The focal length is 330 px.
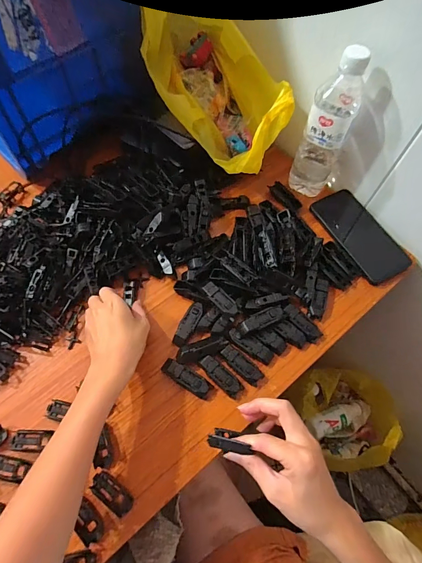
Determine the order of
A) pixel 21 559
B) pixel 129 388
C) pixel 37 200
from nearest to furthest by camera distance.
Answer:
pixel 21 559, pixel 129 388, pixel 37 200

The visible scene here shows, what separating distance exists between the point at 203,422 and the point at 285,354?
0.446 feet

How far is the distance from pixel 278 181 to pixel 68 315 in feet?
1.300

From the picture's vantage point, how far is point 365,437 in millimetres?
828

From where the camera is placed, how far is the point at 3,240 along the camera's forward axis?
439 mm

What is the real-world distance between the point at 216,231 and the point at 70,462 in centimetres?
36.4

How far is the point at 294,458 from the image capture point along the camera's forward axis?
0.955 ft

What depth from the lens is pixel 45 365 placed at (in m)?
0.418

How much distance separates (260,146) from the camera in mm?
464

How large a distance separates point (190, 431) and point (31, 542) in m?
0.181

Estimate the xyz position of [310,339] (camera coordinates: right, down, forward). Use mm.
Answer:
(134, 78, 441)

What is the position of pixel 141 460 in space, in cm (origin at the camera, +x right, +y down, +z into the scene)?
(-7.8, 20.3, 37.2)

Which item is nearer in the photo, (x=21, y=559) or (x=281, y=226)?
(x=21, y=559)

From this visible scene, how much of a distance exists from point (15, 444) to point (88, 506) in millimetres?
109

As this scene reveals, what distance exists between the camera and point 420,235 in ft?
2.037

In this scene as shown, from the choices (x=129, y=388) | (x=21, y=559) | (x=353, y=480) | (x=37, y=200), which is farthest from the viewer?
(x=353, y=480)

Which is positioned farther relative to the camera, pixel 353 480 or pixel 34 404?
pixel 353 480

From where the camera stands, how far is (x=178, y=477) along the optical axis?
36.4 cm

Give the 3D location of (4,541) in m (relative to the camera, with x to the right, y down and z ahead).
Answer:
(-0.149, 0.188, 0.237)

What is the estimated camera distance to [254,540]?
48.3 cm

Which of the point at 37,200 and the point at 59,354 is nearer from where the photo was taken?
the point at 59,354

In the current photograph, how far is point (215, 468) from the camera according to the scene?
521mm

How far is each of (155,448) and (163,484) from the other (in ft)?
0.124
